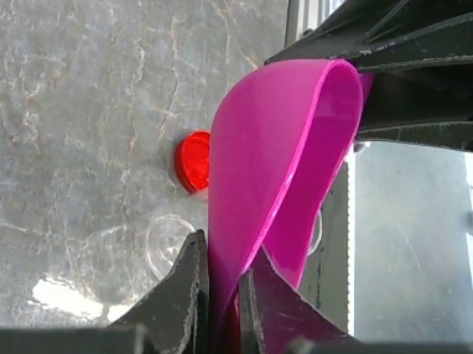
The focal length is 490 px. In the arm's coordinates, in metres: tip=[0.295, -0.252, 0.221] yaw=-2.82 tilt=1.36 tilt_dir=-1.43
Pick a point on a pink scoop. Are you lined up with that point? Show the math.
Pink scoop: pixel (284, 128)
Going straight down, the gripper lands at: (6, 319)
Gap right in the image ≈ -0.007 m, after correcting for the viewing angle (in raw pixels, the point is right of the landing spot)
Gap up in the image ≈ 0.023 m
Image right, in the arm's axes = (cos(yaw), sin(yaw)) = (cos(-2.82), sin(-2.82)) = (-0.949, -0.316)
Image up, in the arm's axes = (-sin(yaw), cos(yaw)) = (0.316, -0.949)
Move = gap right × image right + gap up × image up = -0.007 × (-0.949, -0.316) + 0.023 × (0.316, -0.949) = (0.014, -0.020) m
Target = tip + move = (0.295, -0.252) + (0.014, -0.020) = (0.309, -0.272) m
Length of the move = √(0.014² + (-0.020)²) = 0.024 m
Lined up (within 0.02 m)? 0.024 ≥ 0.02, so no
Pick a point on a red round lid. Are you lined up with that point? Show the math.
Red round lid: pixel (193, 149)
Going straight down, the gripper lands at: (6, 319)
Gap right in the image ≈ 0.133 m
Gap up in the image ≈ 0.161 m
Image right, in the arm's axes = (cos(yaw), sin(yaw)) = (cos(-2.82), sin(-2.82)) = (-0.949, -0.316)
Image up, in the arm's axes = (-sin(yaw), cos(yaw)) = (0.316, -0.949)
Move = gap right × image right + gap up × image up = 0.133 × (-0.949, -0.316) + 0.161 × (0.316, -0.949) = (-0.075, -0.195) m
Target = tip + move = (0.295, -0.252) + (-0.075, -0.195) = (0.220, -0.447) m
Length of the move = √((-0.075)² + (-0.195)²) = 0.209 m
Lined up (within 0.02 m)? 0.209 ≥ 0.02, so no
